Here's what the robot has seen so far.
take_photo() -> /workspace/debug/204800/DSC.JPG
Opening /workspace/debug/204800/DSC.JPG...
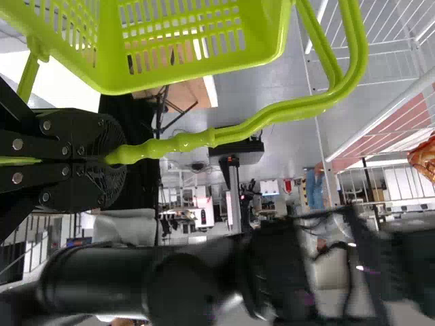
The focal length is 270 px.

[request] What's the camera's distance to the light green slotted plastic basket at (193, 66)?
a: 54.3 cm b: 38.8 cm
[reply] b
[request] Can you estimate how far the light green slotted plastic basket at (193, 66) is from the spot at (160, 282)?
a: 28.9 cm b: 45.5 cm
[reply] a
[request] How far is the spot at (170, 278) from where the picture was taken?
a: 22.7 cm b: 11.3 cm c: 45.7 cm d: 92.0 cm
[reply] a
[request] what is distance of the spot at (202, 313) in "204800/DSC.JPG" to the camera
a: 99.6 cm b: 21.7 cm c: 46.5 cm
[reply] b
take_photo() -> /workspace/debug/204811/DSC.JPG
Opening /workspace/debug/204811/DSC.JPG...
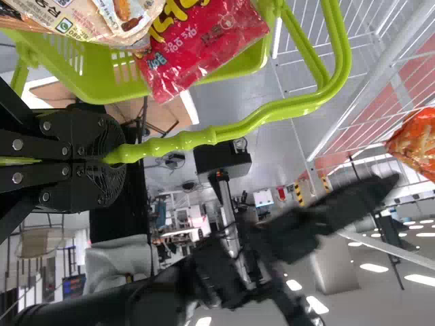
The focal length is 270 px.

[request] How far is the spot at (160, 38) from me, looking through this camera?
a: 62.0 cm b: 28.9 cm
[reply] b
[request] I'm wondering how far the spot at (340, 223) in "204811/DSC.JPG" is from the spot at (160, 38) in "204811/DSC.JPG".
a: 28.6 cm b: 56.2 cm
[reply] a
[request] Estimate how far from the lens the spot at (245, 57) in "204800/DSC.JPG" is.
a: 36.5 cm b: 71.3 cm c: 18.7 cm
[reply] a
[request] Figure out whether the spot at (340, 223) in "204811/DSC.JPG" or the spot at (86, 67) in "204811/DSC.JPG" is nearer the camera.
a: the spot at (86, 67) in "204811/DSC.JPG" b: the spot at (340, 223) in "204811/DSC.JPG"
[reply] b
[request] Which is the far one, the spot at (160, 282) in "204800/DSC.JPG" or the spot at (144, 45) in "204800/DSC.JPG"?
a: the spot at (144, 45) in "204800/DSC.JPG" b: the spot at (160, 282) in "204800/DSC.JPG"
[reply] a
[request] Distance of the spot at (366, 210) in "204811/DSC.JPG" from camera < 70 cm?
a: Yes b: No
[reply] a
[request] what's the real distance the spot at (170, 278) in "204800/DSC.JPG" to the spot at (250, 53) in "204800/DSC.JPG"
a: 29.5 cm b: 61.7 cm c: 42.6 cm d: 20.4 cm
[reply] a
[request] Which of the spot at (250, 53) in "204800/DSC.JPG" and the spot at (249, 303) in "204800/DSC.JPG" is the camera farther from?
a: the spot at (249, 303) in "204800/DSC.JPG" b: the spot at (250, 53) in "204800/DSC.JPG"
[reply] b
